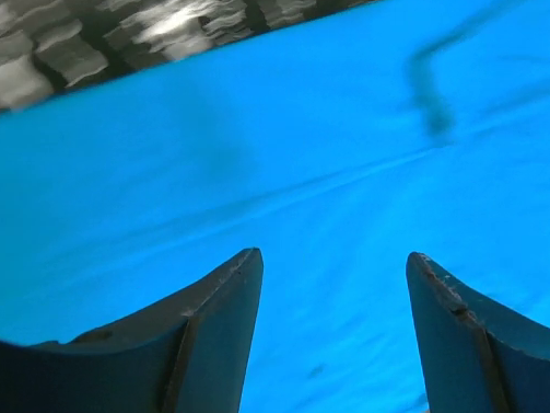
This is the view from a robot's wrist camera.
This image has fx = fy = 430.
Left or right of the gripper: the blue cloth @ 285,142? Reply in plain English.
To bring the tool in line with the blue cloth @ 285,142, nudge it left.
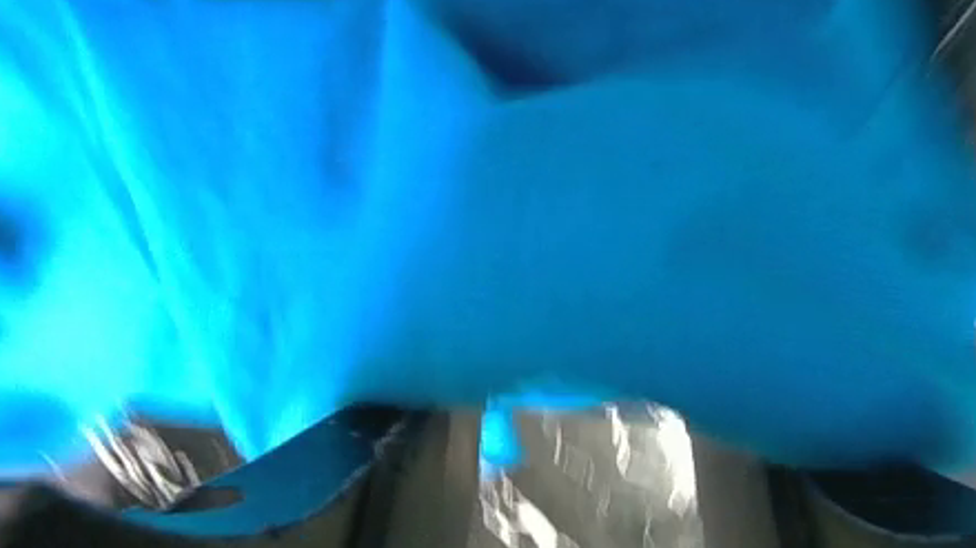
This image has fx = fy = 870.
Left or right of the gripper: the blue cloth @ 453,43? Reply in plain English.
To bring the tool in line with the blue cloth @ 453,43, nudge it left.
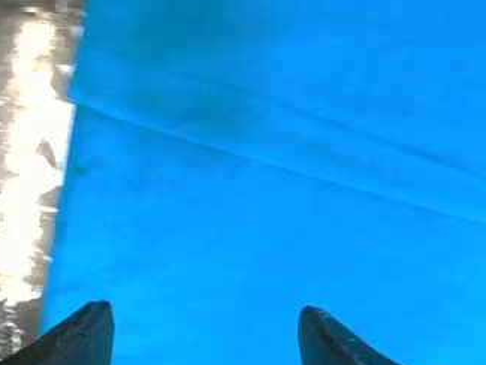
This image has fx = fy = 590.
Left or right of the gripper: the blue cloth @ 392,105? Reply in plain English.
To bring the tool in line with the blue cloth @ 392,105, nudge it right.
